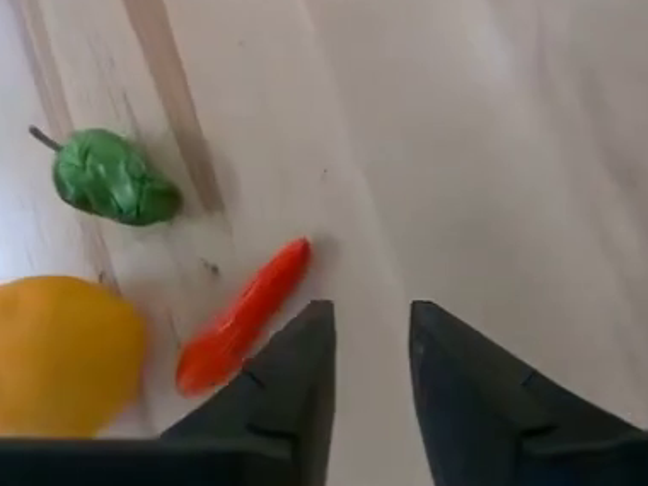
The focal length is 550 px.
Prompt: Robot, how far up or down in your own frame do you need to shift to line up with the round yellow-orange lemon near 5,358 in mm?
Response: Down: 17 mm.

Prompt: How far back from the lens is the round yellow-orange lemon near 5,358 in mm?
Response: Around 129 mm.

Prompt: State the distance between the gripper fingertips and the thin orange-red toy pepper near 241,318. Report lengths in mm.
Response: Around 58 mm.

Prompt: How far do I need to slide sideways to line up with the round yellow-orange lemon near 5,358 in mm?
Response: Left: 86 mm.

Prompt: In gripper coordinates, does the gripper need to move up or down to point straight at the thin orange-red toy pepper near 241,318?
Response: Down.

